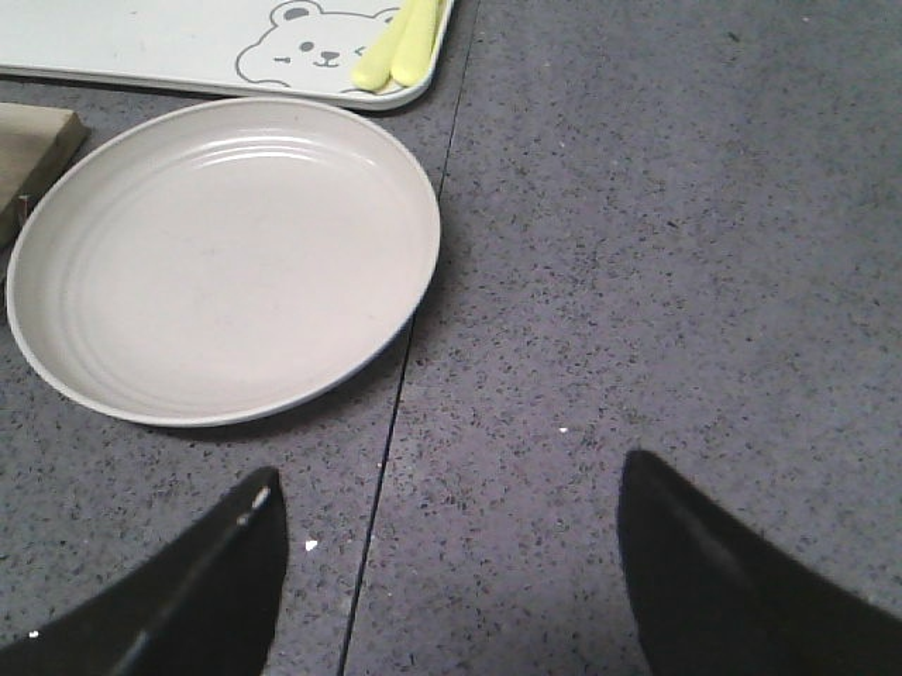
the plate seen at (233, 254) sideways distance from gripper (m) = left by 0.113
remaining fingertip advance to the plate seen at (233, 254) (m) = 0.244
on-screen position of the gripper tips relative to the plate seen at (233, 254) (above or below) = below
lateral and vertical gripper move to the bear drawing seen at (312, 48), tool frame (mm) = left by 93 and up by 78
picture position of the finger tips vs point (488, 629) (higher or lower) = higher
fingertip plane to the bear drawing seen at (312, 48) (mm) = 386
